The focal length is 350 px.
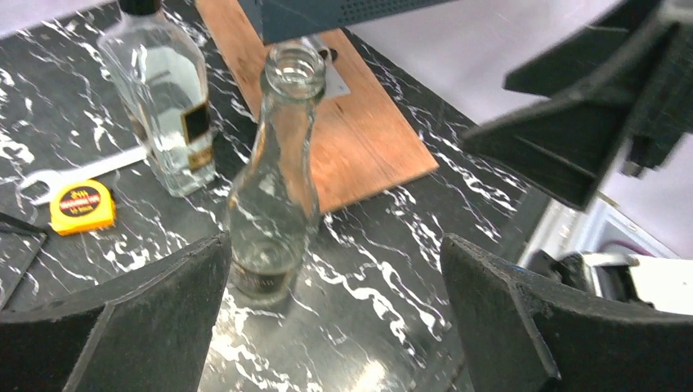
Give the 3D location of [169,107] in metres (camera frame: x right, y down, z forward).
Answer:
(-0.148, -0.080, 0.306)

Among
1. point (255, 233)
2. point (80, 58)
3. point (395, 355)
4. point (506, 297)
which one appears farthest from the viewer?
point (80, 58)

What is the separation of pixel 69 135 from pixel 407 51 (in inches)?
21.55

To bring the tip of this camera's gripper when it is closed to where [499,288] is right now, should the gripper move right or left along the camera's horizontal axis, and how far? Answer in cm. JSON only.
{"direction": "right", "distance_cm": 4.6}

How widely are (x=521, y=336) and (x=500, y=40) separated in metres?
0.576

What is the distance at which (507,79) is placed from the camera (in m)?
0.273

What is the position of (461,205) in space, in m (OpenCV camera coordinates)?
(0.181, 0.009, 0.527)

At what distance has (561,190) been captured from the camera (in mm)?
192

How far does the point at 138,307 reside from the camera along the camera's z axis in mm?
82

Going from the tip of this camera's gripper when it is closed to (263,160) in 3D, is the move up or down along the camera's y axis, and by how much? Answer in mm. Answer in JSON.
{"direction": "up", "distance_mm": 41}

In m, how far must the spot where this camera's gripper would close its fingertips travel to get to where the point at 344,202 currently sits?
0.319

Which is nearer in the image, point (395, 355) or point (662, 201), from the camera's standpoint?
point (395, 355)

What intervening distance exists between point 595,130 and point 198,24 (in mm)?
601

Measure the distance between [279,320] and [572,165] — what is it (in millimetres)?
319

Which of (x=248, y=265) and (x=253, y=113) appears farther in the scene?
(x=253, y=113)

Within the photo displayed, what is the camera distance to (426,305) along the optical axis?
1.440ft

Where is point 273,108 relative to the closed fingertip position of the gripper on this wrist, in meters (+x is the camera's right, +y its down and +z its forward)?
(-0.031, -0.063, 0.026)

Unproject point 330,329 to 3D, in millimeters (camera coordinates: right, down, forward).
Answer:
(-11, 147, 399)

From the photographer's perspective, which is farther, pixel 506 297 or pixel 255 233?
pixel 255 233

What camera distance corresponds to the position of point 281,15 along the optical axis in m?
0.209

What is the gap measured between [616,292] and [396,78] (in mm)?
454

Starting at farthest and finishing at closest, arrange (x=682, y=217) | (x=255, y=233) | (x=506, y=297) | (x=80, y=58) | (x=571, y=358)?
1. (x=682, y=217)
2. (x=80, y=58)
3. (x=255, y=233)
4. (x=506, y=297)
5. (x=571, y=358)

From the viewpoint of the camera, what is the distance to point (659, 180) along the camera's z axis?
1.768 ft

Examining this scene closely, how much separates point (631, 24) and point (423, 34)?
451 millimetres

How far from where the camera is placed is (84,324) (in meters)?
0.065

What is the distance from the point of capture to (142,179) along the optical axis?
43.1cm

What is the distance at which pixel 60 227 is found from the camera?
36.6 cm
